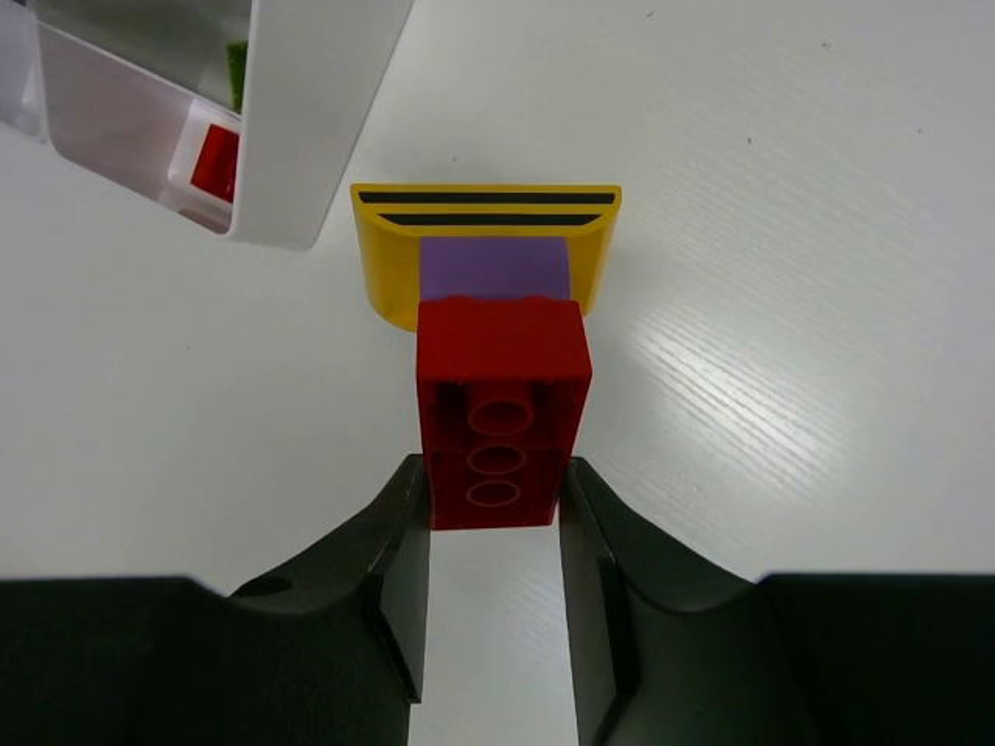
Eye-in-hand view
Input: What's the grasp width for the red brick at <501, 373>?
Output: 30mm
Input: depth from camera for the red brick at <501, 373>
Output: I'd say 106mm.
